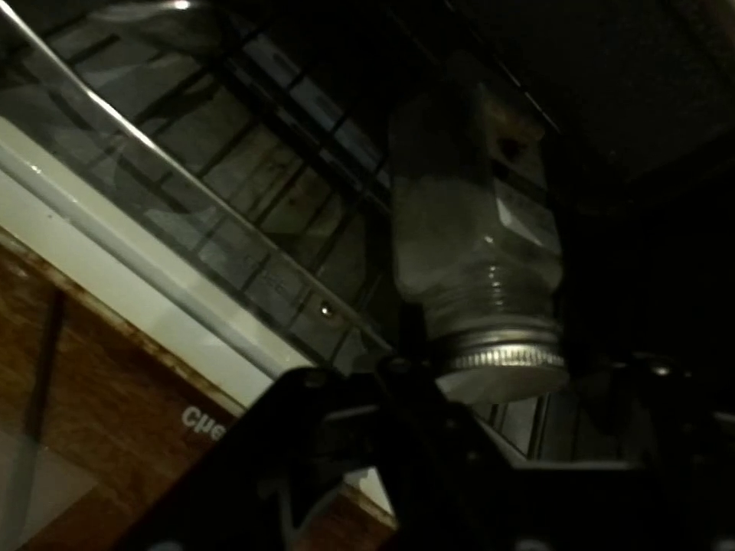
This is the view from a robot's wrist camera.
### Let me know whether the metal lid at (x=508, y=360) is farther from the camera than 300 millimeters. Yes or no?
no

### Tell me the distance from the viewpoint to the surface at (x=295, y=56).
about 224 millimeters

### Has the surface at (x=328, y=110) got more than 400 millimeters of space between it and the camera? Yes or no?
no

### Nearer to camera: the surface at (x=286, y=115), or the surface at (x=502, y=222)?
the surface at (x=502, y=222)

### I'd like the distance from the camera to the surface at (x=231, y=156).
about 226 millimeters

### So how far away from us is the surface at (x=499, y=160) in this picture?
about 177 millimeters

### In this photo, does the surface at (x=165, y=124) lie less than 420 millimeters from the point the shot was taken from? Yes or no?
yes

